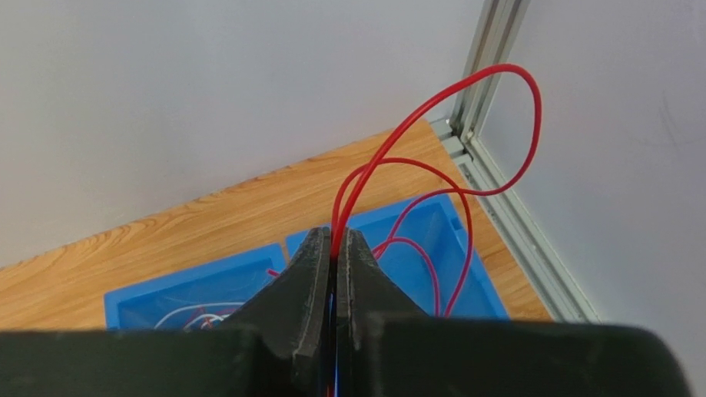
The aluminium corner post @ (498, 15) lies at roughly 48.9 centimetres from the camera.
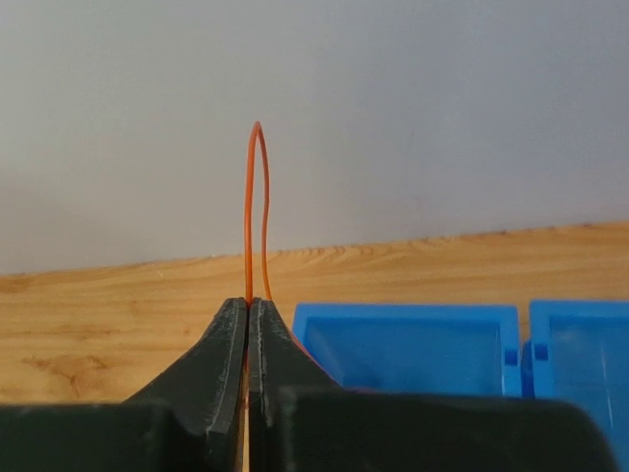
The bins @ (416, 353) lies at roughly 40.8 centimetres from the camera.
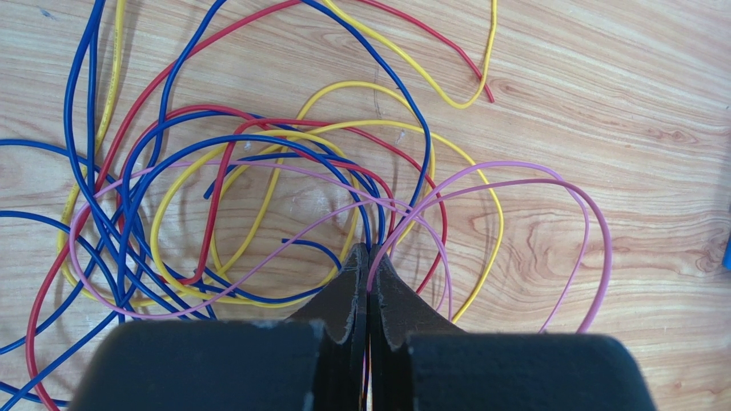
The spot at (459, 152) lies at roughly 17.5 centimetres from the camera.
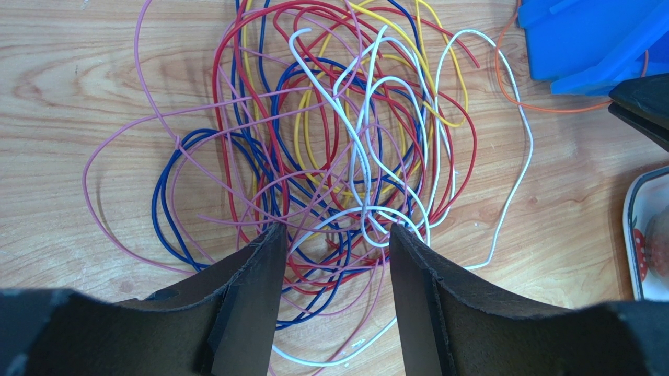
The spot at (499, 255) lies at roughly 24.9 centimetres from the camera.
